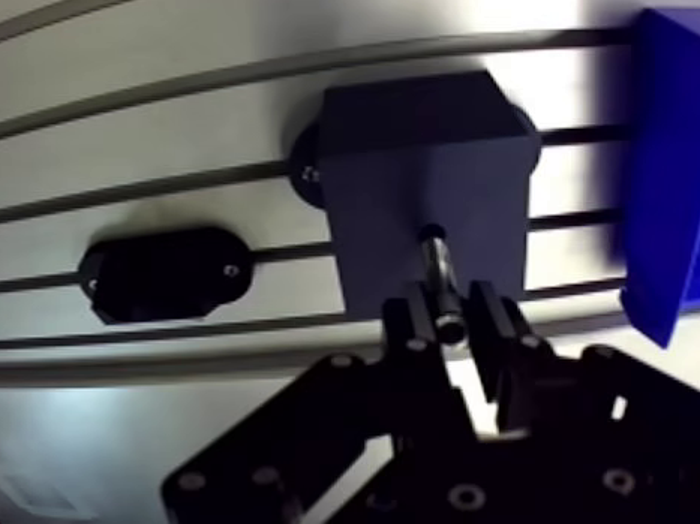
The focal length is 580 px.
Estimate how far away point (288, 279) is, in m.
0.313
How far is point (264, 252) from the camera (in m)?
0.309
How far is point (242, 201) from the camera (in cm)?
28.5
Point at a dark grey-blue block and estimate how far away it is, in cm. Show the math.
Pixel: (426, 186)
Edges: (318, 206), (530, 182)
Apparent span = sqrt((530 - 318)**2 + (206 - 182)**2) = 213 px
True span ~ 7.6 cm
Distance = focal length * true span / apparent span = 580 * 7.6 / 213 = 20.7 cm
